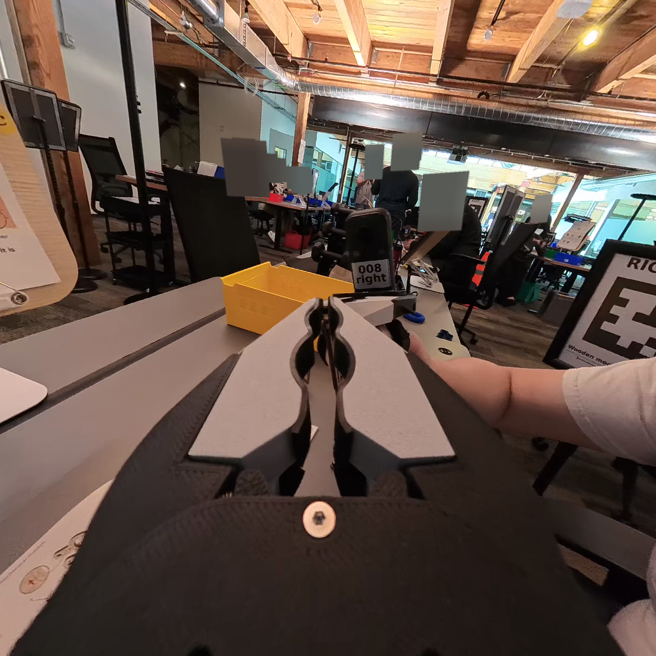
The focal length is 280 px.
Distance from camera: which is greater, the surface at x=87, y=60 or the surface at x=117, y=214?
The surface at x=87, y=60.

How far back from the lens is the surface at x=541, y=268?
14.1 ft.

What's the distance from my viewpoint to the surface at x=598, y=382?
1.1 ft.

For this image, is the surface at x=513, y=293 less than 5.7 ft away from the camera? Return a boolean.
False

Does the surface at x=616, y=644 lie farther from the camera than the surface at x=618, y=437? Return a boolean.
False

Length of the straight line joining the surface at x=598, y=382 and the surface at x=541, y=268?
16.6 ft.

What's the length of the vector from the surface at x=117, y=214 to the surface at x=616, y=644?
11.5 ft.

